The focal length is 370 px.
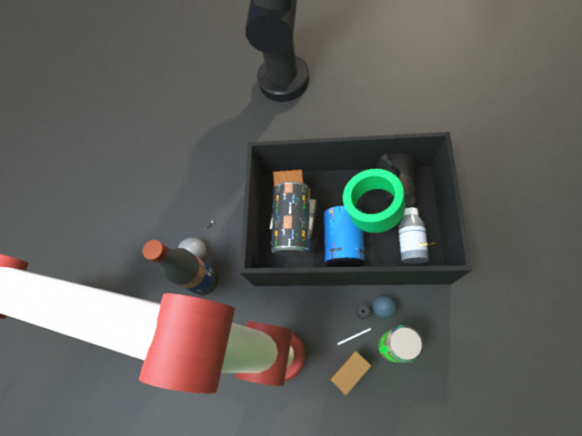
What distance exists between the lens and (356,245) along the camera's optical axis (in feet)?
2.225

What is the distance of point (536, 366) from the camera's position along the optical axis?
639 mm

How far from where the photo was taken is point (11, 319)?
0.779 m

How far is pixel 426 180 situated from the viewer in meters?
0.781

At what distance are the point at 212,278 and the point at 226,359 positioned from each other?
36.9 cm

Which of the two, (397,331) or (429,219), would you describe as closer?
(397,331)

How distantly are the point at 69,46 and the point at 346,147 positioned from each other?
34.55 inches

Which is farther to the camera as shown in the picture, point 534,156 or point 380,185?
point 534,156

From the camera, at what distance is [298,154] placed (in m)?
0.753

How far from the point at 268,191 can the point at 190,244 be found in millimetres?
204

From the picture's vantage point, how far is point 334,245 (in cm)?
68.2

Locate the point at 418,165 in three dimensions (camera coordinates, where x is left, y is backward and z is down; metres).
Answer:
(-0.271, -0.789, -0.111)

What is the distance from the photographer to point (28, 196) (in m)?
0.885

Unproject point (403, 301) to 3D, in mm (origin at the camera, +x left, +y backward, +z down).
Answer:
(-212, -702, 157)

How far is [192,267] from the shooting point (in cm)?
62.5

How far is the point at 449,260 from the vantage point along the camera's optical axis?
68.1 centimetres

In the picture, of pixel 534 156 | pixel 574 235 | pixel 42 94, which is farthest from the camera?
pixel 42 94

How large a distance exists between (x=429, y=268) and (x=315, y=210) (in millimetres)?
263

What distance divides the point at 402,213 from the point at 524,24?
642 mm

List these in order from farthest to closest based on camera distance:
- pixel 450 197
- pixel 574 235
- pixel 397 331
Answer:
1. pixel 574 235
2. pixel 450 197
3. pixel 397 331

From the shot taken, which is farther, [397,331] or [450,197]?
[450,197]

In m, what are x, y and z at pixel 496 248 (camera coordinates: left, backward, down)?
(-0.398, -0.717, 0.059)

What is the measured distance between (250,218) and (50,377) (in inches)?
19.84
